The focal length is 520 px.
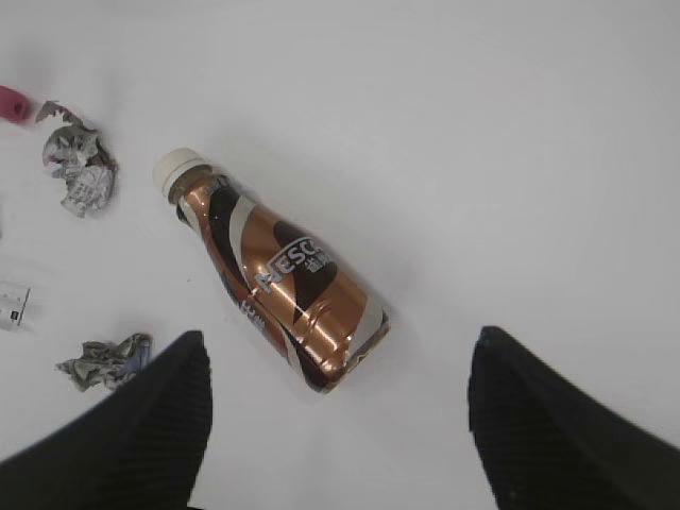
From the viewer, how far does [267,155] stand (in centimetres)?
34.2

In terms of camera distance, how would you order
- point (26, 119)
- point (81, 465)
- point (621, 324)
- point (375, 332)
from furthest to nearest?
point (26, 119), point (621, 324), point (375, 332), point (81, 465)

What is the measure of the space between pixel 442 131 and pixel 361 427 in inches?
7.43

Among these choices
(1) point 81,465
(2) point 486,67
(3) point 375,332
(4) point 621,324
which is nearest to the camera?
(1) point 81,465

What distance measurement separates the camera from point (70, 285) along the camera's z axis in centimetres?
34.5

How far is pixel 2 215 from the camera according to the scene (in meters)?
0.358

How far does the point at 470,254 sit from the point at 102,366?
0.761 ft

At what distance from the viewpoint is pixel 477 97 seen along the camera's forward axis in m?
0.330

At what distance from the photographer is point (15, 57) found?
1.226 feet

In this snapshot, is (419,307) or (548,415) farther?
(419,307)

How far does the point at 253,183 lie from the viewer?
0.340m

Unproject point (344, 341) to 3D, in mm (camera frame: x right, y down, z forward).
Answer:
(1, 54, 262)

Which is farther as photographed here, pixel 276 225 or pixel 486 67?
pixel 486 67

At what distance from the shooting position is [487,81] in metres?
0.331

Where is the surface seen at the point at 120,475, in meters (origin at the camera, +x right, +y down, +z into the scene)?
(-0.031, 0.034, 0.074)

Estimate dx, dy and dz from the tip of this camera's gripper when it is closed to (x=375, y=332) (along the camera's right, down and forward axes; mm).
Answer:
(18, 25, 148)

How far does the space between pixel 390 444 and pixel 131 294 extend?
0.188 m

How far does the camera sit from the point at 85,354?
1.044 feet

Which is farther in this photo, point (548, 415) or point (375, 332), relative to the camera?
point (375, 332)

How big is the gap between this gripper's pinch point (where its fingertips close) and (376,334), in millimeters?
152

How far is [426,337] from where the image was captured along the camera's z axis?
1.032ft

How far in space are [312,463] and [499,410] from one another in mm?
241

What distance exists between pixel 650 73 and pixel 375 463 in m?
0.287

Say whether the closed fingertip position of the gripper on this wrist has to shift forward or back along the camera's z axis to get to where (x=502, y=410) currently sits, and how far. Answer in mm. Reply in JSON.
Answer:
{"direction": "back", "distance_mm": 22}

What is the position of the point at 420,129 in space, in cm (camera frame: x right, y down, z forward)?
(4.9, -6.8, 33.2)

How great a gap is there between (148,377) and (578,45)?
0.329 m

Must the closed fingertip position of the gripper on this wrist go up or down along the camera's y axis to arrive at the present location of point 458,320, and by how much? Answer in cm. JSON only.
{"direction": "down", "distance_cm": 2.6}
